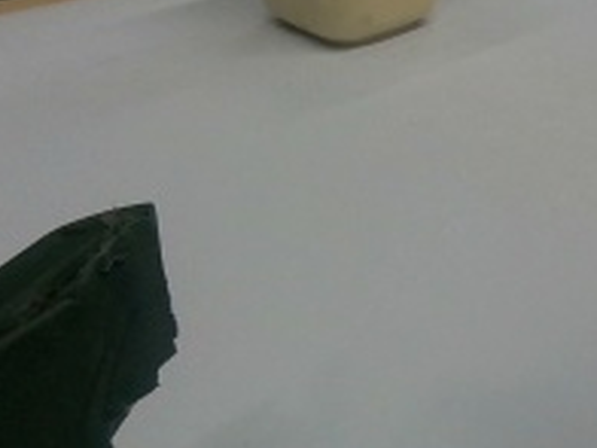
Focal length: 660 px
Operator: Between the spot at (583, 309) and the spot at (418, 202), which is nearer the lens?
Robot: spot at (583, 309)
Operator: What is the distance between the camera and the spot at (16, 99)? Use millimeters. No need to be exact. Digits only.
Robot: 339
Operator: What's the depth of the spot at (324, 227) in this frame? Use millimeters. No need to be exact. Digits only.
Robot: 236
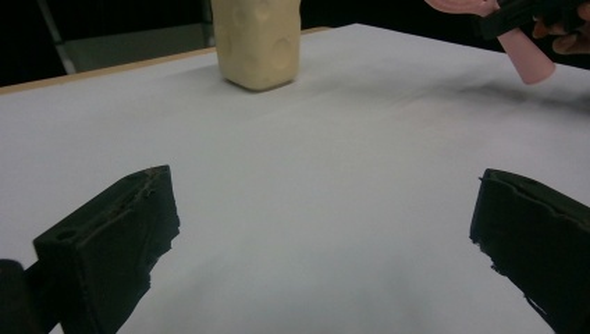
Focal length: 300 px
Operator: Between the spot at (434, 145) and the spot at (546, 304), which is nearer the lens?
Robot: spot at (546, 304)
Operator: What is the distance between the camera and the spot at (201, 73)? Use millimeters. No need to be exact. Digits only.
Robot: 414
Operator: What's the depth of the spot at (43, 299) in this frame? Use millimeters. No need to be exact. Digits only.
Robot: 55
